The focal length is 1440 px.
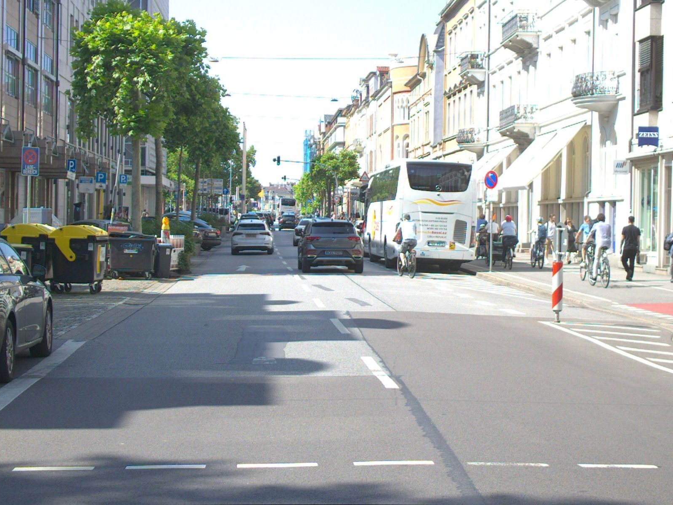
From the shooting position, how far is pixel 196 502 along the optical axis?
790 cm

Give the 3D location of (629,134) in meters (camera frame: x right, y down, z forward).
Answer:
(9.99, -3.99, 49.41)

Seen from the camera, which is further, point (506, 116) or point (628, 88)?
point (506, 116)

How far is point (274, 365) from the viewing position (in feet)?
51.1

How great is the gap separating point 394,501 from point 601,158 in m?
47.1

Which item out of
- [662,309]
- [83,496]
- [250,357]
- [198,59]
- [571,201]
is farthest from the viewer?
[571,201]

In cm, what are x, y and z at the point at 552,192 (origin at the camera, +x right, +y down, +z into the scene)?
(935, -258, 6241)

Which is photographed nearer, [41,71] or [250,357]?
[250,357]

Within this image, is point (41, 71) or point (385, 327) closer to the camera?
point (385, 327)

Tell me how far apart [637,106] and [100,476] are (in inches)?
1613

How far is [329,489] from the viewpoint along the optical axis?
27.4 feet

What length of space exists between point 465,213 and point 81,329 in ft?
83.8

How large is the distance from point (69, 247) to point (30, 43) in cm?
3726

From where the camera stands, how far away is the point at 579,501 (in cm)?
800

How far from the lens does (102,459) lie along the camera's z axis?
31.2ft

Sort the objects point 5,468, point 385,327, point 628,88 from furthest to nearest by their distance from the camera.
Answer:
point 628,88 > point 385,327 > point 5,468

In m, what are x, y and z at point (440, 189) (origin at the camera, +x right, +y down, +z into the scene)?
(3.21, -1.94, 44.65)

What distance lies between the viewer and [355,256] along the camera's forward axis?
41.0 m

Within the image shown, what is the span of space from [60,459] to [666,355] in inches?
424

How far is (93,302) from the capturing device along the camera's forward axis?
89.7 ft

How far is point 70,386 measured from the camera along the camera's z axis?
13530 millimetres

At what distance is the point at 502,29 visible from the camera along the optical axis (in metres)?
76.3

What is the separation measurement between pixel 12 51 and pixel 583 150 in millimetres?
23945
